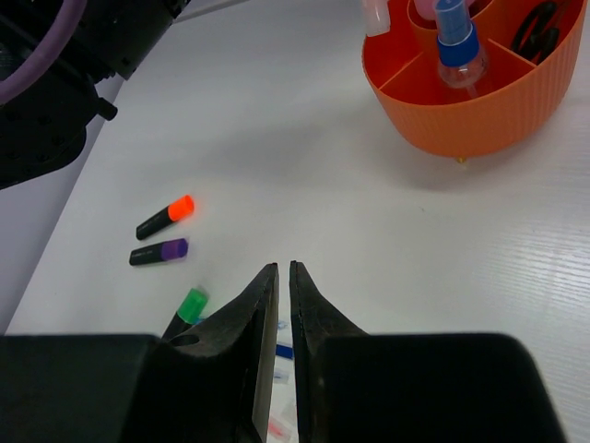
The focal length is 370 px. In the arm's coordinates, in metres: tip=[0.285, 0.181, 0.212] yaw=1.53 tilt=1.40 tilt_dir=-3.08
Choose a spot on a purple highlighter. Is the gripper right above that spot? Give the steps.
Purple highlighter: at (172, 249)
Where the gripper would land: (411, 343)
Offset right in the picture ~ -0.272 m
Offset up in the picture ~ 0.136 m
Picture right, in the arm's axes = (cos(yaw), sin(yaw)) = (cos(1.53), sin(1.53)) = (0.041, 0.999)
Picture up, in the arm's axes = (-sin(yaw), cos(yaw)) = (-0.999, 0.041)
Move = offset right * picture right + offset up * picture up = -0.272 * (0.041, 0.999) + 0.136 * (-0.999, 0.041) = (-0.147, -0.266) m
Target = tip + move = (0.285, 0.181) + (-0.147, -0.266) = (0.138, -0.085) m
Distance to move = sqrt((-0.147)**2 + (-0.266)**2) = 0.304 m
Lined up (within 0.02 m)? 0.304 >= 0.02, so no
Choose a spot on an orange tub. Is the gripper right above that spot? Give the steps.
Orange tub: at (388, 59)
Where the gripper would land: (411, 343)
Offset right in the picture ~ 0.038 m, ignoring height (the point only appears left of the landing spot because of the viewpoint)
Offset up in the picture ~ 0.221 m
Picture right, in the arm's axes = (cos(yaw), sin(yaw)) = (cos(1.53), sin(1.53)) = (0.041, 0.999)
Picture up, in the arm's axes = (-sin(yaw), cos(yaw)) = (-0.999, 0.041)
Move = offset right * picture right + offset up * picture up = 0.038 * (0.041, 0.999) + 0.221 * (-0.999, 0.041) = (-0.219, 0.047) m
Target = tip + move = (0.285, 0.181) + (-0.219, 0.047) = (0.066, 0.228) m
Distance to move = sqrt((-0.219)**2 + 0.047**2) = 0.224 m
Lined up (within 0.02 m)? 0.224 >= 0.02, so no
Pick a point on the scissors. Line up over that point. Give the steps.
Scissors: at (541, 41)
Where the gripper would land: (411, 343)
Offset right in the picture ~ 0.137 m
Offset up in the picture ~ 0.160 m
Picture right, in the arm's axes = (cos(yaw), sin(yaw)) = (cos(1.53), sin(1.53)) = (0.041, 0.999)
Picture up, in the arm's axes = (-sin(yaw), cos(yaw)) = (-0.999, 0.041)
Move = offset right * picture right + offset up * picture up = 0.137 * (0.041, 0.999) + 0.160 * (-0.999, 0.041) = (-0.154, 0.143) m
Target = tip + move = (0.285, 0.181) + (-0.154, 0.143) = (0.131, 0.324) m
Distance to move = sqrt((-0.154)**2 + 0.143**2) = 0.210 m
Lined up before moving (within 0.02 m)? 0.210 >= 0.02, so no
